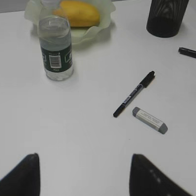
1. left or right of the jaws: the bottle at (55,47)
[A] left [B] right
A
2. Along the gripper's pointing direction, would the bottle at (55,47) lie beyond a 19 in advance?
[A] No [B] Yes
A
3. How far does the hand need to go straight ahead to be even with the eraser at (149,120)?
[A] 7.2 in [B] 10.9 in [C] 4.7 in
B
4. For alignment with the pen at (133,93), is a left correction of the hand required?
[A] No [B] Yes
A
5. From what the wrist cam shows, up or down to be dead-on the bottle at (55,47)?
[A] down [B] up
B
